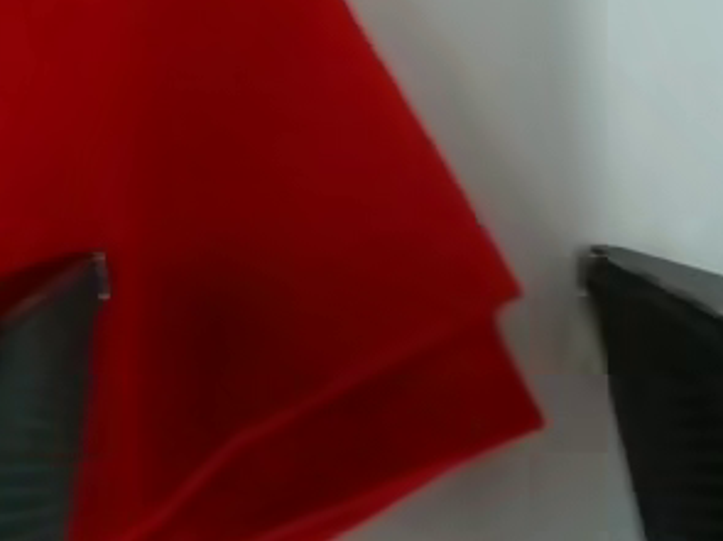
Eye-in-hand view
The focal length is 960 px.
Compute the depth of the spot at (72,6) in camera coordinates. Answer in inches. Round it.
Relative to the camera, the spot at (72,6) sits at a depth of 4 inches.

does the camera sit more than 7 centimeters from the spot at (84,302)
Yes.

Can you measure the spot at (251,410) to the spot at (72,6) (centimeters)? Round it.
The spot at (251,410) and the spot at (72,6) sit about 5 centimeters from each other.

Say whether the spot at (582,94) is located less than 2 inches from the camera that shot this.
No.

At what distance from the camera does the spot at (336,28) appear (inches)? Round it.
Relative to the camera, the spot at (336,28) sits at a depth of 4 inches.

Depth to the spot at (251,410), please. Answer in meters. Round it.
The depth of the spot at (251,410) is 0.10 meters.

